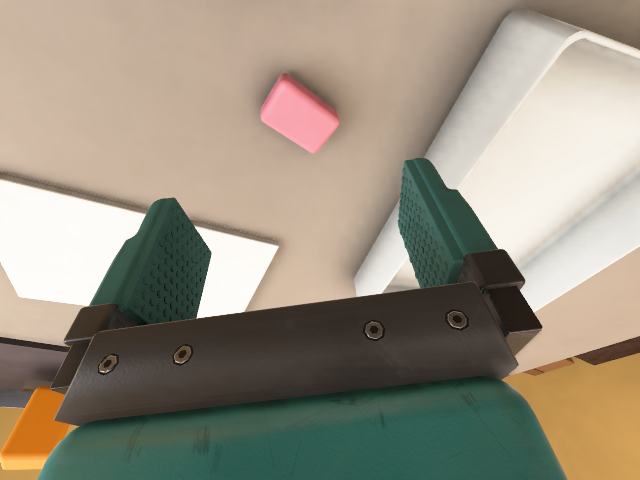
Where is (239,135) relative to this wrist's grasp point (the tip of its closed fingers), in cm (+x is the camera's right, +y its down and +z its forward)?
(-4.6, -6.2, 7.2)

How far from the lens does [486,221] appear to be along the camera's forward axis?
283 millimetres

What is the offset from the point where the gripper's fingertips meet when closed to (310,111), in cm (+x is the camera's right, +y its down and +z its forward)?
(0.5, -6.7, 4.5)

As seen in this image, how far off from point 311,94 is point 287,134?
2.8cm

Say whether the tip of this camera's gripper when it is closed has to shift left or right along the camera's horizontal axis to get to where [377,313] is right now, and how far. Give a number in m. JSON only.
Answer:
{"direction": "right", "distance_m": 0.024}

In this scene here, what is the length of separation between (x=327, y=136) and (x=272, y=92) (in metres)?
0.043

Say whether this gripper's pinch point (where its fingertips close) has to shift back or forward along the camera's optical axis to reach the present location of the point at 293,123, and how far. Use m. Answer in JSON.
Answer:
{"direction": "forward", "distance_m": 0.050}

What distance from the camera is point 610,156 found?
235mm

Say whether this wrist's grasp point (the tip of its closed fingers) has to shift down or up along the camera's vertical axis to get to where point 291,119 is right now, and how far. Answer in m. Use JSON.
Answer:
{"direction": "up", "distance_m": 0.063}

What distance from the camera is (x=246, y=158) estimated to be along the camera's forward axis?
0.216m

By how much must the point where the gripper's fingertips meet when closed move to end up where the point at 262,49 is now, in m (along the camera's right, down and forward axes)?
(-0.022, -0.098, 0.035)

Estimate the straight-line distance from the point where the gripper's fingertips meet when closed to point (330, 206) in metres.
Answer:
0.131

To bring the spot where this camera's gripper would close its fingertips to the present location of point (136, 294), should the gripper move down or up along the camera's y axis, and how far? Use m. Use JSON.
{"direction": "down", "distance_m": 0.030}

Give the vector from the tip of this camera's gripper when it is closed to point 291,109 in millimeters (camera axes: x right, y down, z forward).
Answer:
(-6, -67, 44)

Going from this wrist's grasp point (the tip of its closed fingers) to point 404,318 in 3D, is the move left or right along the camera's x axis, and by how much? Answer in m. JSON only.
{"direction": "right", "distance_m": 0.030}

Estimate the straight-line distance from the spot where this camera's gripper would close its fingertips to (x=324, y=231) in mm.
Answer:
152

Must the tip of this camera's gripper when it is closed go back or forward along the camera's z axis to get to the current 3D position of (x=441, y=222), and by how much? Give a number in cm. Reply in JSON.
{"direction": "back", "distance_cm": 4.1}

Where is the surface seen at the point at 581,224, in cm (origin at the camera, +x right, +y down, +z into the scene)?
(26.4, -1.6, 28.7)

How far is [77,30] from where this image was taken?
0.153 meters

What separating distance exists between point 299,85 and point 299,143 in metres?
0.034
